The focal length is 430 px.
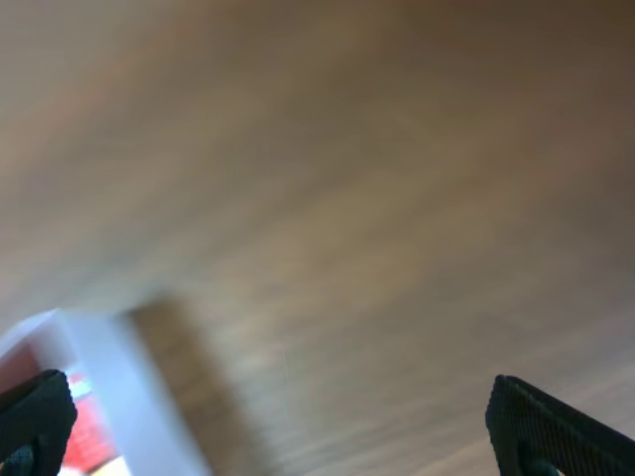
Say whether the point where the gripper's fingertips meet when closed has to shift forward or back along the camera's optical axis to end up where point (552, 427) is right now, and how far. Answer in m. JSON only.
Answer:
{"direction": "back", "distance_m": 0.017}

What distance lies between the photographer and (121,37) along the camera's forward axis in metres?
0.45

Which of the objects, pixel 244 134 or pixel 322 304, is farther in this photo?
pixel 244 134

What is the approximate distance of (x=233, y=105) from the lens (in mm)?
404

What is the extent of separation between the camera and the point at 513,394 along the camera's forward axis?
0.09 metres

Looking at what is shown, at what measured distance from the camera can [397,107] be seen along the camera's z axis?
1.196 ft

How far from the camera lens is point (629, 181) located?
315 mm

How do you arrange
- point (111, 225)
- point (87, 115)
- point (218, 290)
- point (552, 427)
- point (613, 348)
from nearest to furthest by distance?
1. point (552, 427)
2. point (613, 348)
3. point (218, 290)
4. point (111, 225)
5. point (87, 115)

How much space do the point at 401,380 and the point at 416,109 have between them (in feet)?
0.71

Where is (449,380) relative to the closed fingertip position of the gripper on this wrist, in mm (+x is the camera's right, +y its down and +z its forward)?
(103, 68, 225)

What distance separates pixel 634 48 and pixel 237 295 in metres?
0.35

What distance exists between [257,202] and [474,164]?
0.18m

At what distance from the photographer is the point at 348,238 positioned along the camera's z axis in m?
0.35

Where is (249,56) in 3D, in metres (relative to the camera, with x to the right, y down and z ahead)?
(-0.066, -0.176, 0.409)

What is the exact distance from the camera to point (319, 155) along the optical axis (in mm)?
374

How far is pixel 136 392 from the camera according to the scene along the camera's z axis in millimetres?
349

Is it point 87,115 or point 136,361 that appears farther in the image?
point 87,115

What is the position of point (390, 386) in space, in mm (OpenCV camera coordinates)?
(54, 112, 328)

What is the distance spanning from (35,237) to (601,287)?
515 mm

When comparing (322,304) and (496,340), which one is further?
(322,304)

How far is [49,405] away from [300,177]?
1.009ft

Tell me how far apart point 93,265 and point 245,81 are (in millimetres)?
237

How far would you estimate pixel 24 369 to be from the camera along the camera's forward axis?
1.115 ft

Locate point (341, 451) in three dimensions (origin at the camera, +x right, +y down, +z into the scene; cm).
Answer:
(1.8, 16.2, 32.8)

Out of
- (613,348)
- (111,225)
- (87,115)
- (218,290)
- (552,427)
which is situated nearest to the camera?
(552,427)

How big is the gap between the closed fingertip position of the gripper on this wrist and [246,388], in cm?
27.9

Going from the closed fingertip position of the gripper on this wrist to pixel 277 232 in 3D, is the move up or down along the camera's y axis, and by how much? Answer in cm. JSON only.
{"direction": "up", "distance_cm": 4.0}
